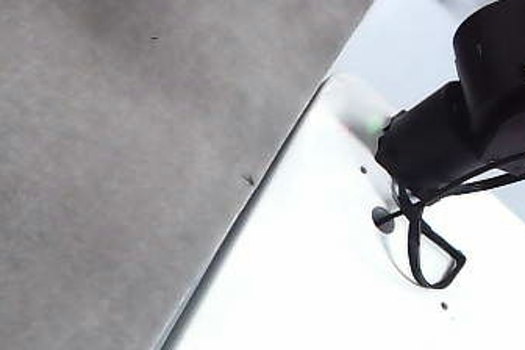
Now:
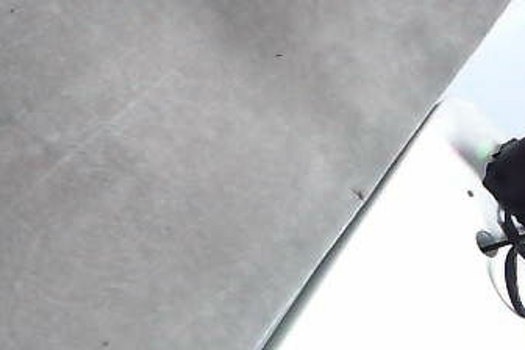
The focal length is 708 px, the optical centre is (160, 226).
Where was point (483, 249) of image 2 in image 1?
[379, 223]
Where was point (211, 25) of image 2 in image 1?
[77, 9]
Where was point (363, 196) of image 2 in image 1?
[254, 181]
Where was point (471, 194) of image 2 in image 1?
[364, 170]
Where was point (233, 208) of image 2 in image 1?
[113, 206]
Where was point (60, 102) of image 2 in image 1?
out of view
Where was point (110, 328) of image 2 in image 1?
out of view
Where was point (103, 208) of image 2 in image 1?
out of view
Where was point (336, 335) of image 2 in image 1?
[234, 331]
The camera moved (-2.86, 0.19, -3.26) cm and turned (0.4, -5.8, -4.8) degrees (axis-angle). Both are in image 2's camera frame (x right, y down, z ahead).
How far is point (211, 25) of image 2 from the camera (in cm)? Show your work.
Same point in image 1: (77, 9)
Lens distortion: small
With the camera's turn undone = (77, 9) rotated by (-0.4, 5.8, 4.8) degrees = (167, 12)
Disparity in x = 167 − 211 = -44 px
Pixels from centre = 167 − 160 = 7 px
Depth = (focal length × move right − pixels from centre × move ahead) ÷ disparity = (708 × (-2.86) − 7 × (-3.26)) ÷ (-44) = (-2024.88 − (-22.82)) ÷ (-44) = -2002.06 ÷ (-44) = 45.5 cm
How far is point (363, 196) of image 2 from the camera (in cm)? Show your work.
Same point in image 1: (254, 181)
Lens distortion: small
With the camera's turn undone = (254, 181) rotated by (-0.4, 5.8, 4.8) degrees = (331, 196)
Disparity in x = 331 − 363 = -32 px
Pixels from centre = 331 − 160 = 171 px
Depth = (focal length × move right − pixels from centre × move ahead) ÷ disparity = (708 × (-2.86) − 171 × (-3.26)) ÷ (-32) = (-2024.88 − (-557.46)) ÷ (-32) = -1467.42 ÷ (-32) = 45.9 cm
